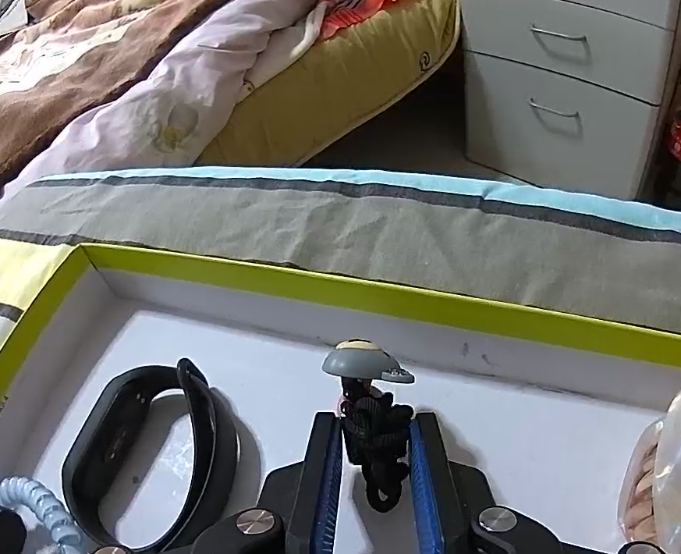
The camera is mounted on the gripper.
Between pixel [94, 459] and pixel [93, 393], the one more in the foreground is pixel [94, 459].
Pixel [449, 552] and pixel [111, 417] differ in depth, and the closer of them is pixel [449, 552].
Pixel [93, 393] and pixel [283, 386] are 8.1 cm apart.
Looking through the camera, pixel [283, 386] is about 15.6 cm away.
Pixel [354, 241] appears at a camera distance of 19.7 cm.
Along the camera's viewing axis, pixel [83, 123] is 48.5 cm out.
